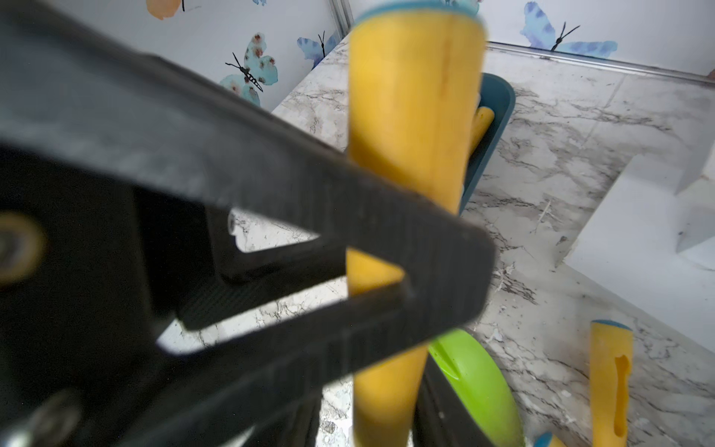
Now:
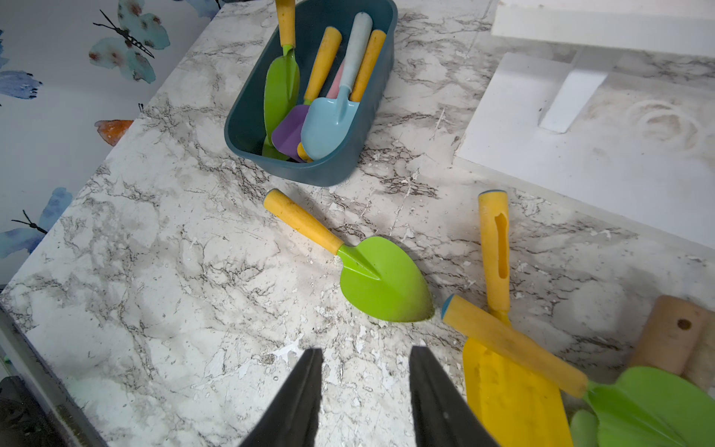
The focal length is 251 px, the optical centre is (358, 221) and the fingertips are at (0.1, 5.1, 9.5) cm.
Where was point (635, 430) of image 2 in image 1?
out of view
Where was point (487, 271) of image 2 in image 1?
[597, 418]
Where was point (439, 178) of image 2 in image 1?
[538, 280]
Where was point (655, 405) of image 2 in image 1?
out of view
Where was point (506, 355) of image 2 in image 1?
out of view
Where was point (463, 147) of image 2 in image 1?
[574, 255]
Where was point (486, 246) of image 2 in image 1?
[599, 387]
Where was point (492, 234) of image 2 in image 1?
[608, 377]
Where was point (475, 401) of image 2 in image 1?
out of view
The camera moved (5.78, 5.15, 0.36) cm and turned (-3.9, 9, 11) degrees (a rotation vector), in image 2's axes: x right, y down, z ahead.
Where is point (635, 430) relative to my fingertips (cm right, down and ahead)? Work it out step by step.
Same point in image 1: out of view, so can't triangulate
Depth by eye ~ 16.5 cm
Right of the camera ~ 18.2 cm
Down from the camera ~ 12.9 cm
Offset = (right, down, depth) - fingertips = (18.2, 12.9, 16.5) - (0.1, 5.1, 9.5) = (18.1, 7.8, 7.0) cm
Between the fingers? no
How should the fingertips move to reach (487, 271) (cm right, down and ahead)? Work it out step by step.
Same point in image 1: (597, 418)
Lens distortion: small
Without the rotation = (597, 418) rotated by (3.9, -9, -11) degrees = (549, 333)
Parallax in x = 549 - 487 = 62 px
Pixels from centre = 549 - 358 = 191 px
Depth = (focal length * move right - pixels from centre * move ahead) / parallax = (251 * 5.78 - 191 * 0.36) / 62 = (1450.78 - 68.76) / 62 = 1382.02 / 62 = 22.3 cm
Right of the camera ~ 11.4 cm
Down from the camera ~ 4.1 cm
Offset = (right, down, depth) - fingertips = (11.4, 4.1, 22.3) - (0.1, 5.1, 9.5) = (11.3, -1.0, 12.8) cm
Between the fingers? no
